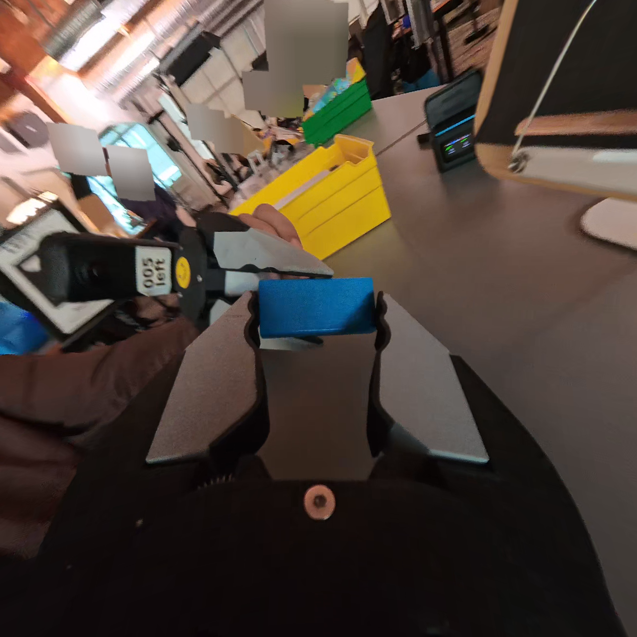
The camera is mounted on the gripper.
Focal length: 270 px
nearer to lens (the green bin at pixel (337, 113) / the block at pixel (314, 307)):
The block.
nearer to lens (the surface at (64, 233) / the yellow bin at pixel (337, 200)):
The surface at (64, 233).
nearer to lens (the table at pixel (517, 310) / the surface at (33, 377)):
The table at pixel (517, 310).
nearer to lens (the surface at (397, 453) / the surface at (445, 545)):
The surface at (445, 545).
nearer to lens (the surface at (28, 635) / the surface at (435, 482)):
The surface at (28, 635).
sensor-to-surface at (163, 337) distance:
36 centimeters.
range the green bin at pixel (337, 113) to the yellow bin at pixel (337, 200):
93 centimeters.
